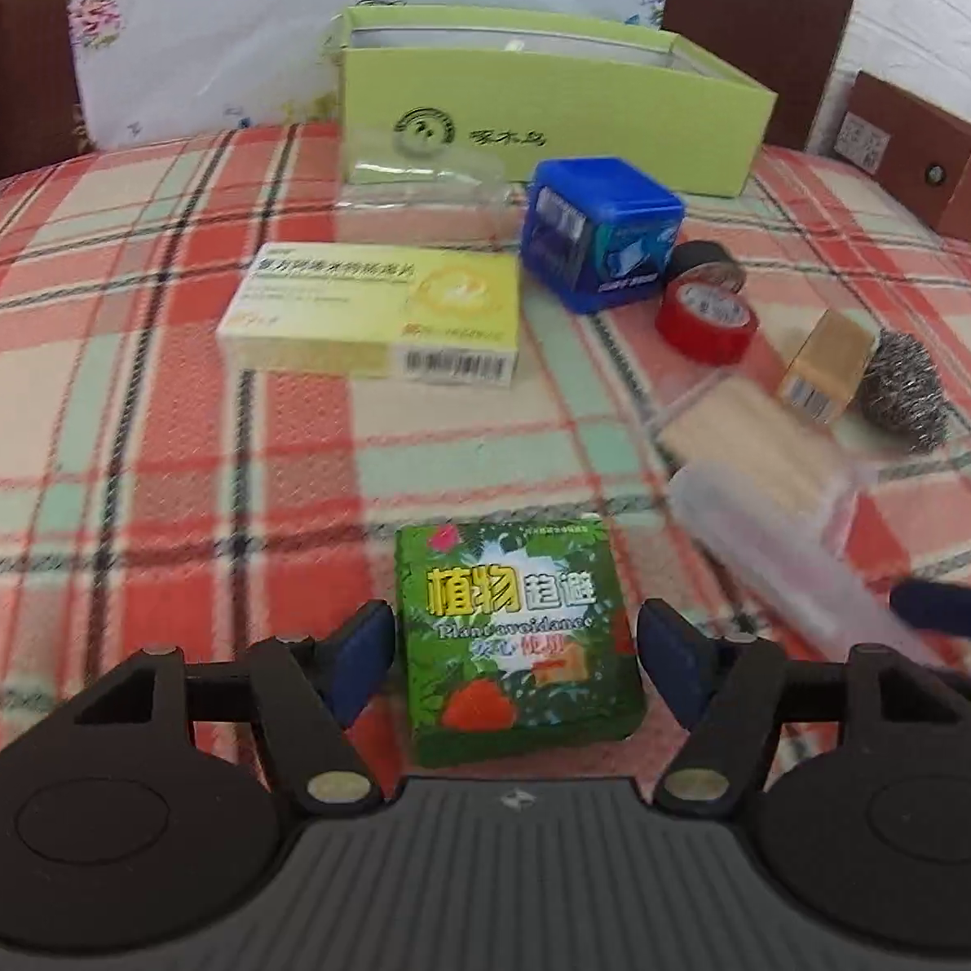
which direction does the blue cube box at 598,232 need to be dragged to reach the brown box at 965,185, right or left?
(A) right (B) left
A
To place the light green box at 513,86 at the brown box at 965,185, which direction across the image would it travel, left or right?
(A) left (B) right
B
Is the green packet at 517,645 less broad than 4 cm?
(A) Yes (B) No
B
